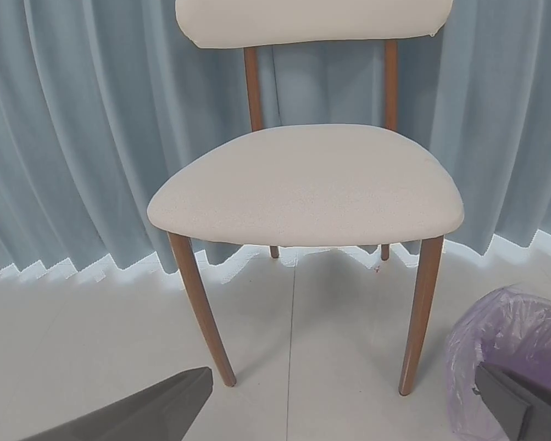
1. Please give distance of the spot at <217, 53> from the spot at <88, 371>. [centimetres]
84.0
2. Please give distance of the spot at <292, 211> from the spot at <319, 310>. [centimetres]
49.4
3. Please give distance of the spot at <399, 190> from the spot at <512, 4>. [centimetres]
57.3
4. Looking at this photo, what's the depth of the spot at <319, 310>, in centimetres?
71.5
